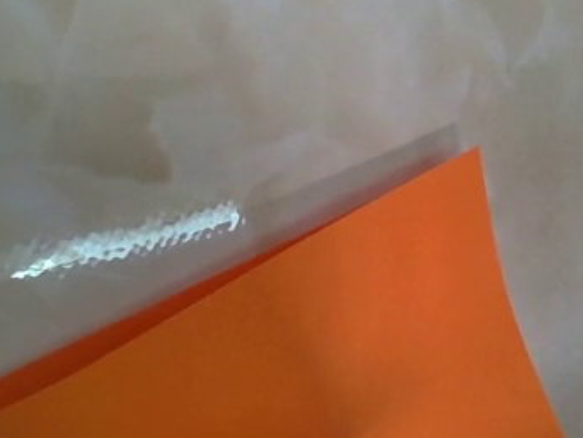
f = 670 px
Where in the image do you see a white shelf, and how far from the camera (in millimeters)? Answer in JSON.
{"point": null, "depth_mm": null}
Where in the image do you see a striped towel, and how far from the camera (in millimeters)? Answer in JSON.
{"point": null, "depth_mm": null}
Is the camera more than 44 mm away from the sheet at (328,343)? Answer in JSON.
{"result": true}
